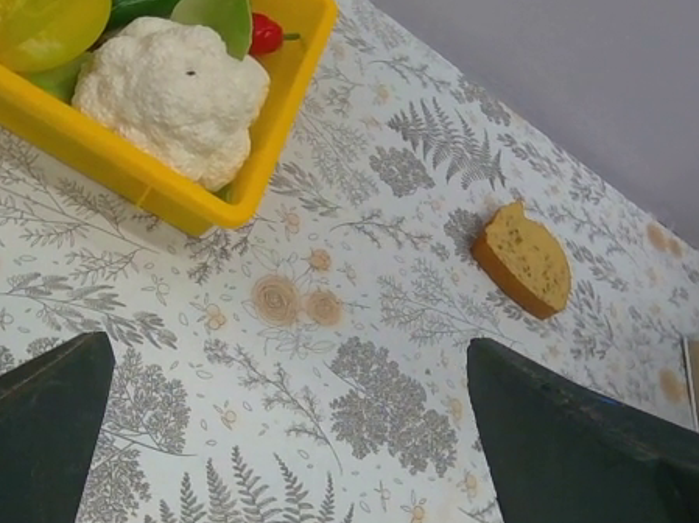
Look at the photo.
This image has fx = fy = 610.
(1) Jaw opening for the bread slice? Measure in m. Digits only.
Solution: 0.113
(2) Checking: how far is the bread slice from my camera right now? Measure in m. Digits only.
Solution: 0.570
